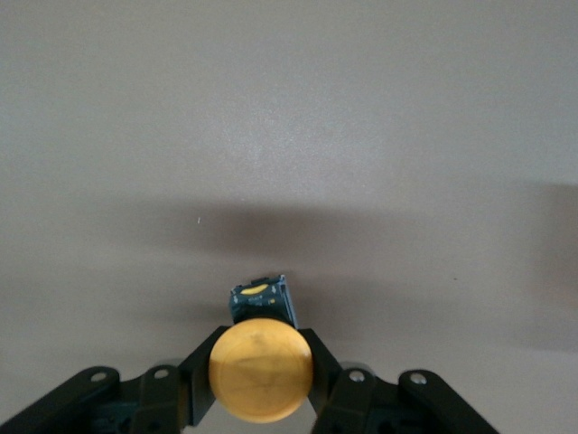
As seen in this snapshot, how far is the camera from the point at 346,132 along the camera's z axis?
0.219 metres

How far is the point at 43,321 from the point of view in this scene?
0.746 ft

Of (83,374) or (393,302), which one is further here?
(393,302)

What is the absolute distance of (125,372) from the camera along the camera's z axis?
23.2 cm

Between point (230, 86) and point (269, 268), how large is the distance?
11.7cm

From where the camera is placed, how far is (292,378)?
0.127 meters

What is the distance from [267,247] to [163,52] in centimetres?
13.6

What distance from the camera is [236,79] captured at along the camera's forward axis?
21.5cm

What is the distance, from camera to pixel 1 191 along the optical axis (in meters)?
0.219

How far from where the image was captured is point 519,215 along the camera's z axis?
22.7 centimetres

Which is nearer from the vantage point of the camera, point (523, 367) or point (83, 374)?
point (83, 374)

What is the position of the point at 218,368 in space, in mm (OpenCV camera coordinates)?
(-27, 55, 127)

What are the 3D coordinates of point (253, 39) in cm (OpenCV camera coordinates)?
(-2.3, -11.0, 21.3)

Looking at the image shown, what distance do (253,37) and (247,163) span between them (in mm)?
76

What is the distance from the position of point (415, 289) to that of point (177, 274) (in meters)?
0.156

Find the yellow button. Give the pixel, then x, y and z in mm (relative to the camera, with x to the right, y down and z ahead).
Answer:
(261, 367), at (-11, 54, 126)

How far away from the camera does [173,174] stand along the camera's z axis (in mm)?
220

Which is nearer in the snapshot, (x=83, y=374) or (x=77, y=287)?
(x=83, y=374)
